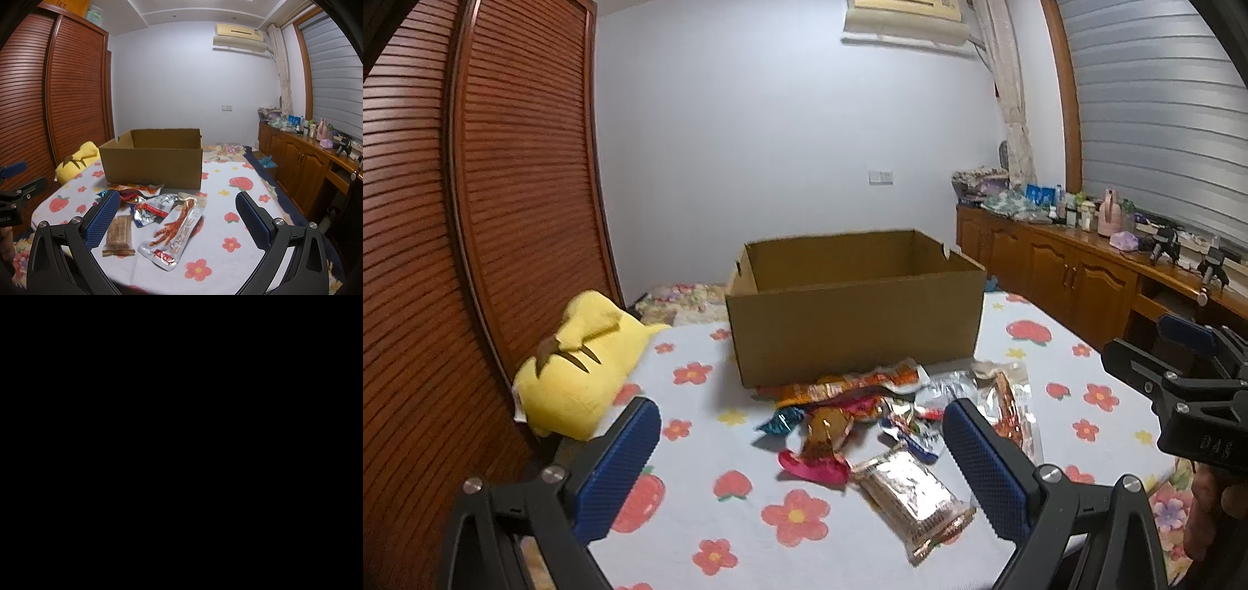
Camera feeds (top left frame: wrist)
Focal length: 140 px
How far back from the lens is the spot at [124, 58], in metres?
1.930 metres
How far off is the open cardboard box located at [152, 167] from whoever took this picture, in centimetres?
37.0 centimetres
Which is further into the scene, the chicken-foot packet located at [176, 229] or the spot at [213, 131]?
the spot at [213, 131]
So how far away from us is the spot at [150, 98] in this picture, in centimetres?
214.2 centimetres
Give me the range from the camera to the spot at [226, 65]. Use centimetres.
181.2 centimetres
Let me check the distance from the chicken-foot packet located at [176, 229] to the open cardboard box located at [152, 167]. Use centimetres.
18.6 centimetres
